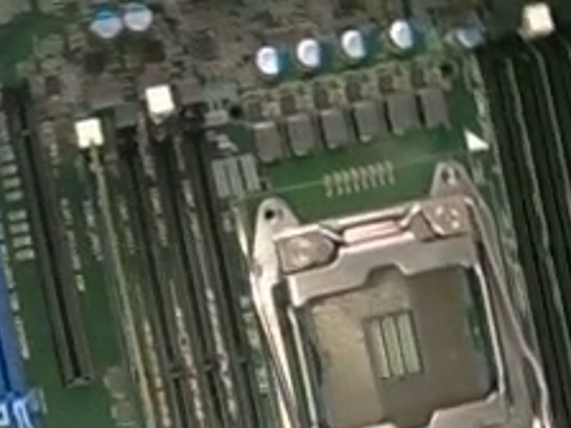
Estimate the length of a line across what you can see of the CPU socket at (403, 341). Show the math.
True size ~ 7.6 cm
Opposite edges: (276, 367), (518, 318)
Size in the image = sqrt((518 - 276)**2 + (367 - 318)**2) = 247 px
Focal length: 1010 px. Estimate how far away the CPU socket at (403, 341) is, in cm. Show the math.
Distance = focal length * true size / size in the image = 1010 * 7.6 / 247 = 31.1 cm
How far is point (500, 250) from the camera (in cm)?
30.9
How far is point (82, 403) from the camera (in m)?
0.303
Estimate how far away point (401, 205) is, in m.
0.305
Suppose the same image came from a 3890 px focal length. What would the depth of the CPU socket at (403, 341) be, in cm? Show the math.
Distance = focal length * true size / size in the image = 3890 * 7.6 / 247 = 119.7 cm
